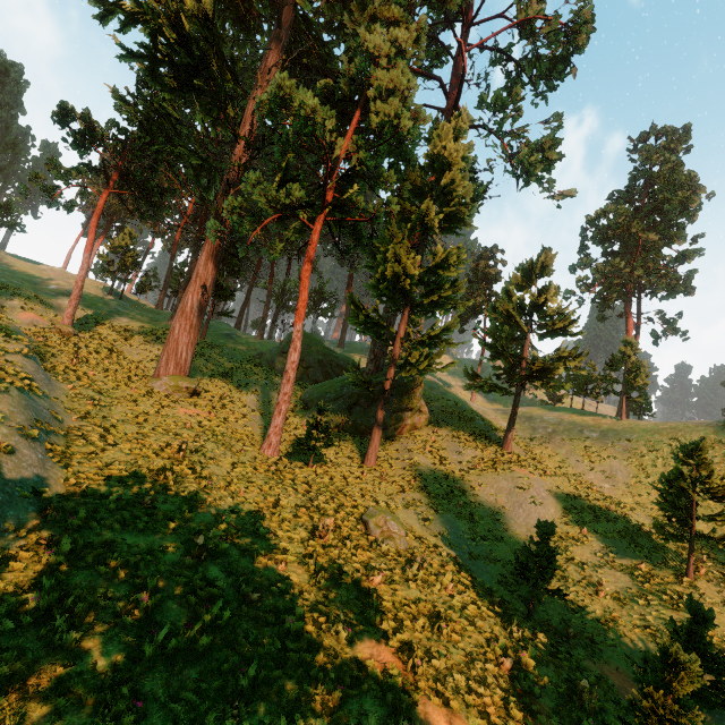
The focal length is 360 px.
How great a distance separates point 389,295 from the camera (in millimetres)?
22766

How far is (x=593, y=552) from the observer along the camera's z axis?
1784 centimetres

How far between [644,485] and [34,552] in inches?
1383

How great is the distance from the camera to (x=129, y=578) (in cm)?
822

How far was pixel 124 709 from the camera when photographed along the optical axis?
6023 mm

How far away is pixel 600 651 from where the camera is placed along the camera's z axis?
1292 centimetres

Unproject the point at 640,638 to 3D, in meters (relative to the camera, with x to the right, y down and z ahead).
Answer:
(10.27, 10.18, 13.38)

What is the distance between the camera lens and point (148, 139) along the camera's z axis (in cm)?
2803

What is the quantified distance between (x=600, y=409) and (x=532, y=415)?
48225 mm

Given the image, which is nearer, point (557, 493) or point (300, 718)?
point (300, 718)

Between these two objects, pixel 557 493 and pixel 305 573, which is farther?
pixel 557 493

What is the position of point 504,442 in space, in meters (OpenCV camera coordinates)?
(11.26, 6.33, 28.72)

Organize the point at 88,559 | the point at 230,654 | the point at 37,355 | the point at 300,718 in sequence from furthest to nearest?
the point at 37,355, the point at 88,559, the point at 230,654, the point at 300,718

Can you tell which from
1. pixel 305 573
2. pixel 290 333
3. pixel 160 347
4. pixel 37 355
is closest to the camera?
pixel 305 573

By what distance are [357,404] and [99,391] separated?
16.2 meters

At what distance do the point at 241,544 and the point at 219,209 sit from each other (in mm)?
21194

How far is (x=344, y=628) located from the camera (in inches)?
354

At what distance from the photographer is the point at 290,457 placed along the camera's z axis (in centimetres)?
2006

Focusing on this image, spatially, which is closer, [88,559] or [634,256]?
[88,559]

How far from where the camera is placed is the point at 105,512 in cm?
990

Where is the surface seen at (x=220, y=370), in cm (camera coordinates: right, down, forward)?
(-1223, 73, 3119)

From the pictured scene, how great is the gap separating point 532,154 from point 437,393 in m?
23.4

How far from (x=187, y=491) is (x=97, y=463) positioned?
3.10m
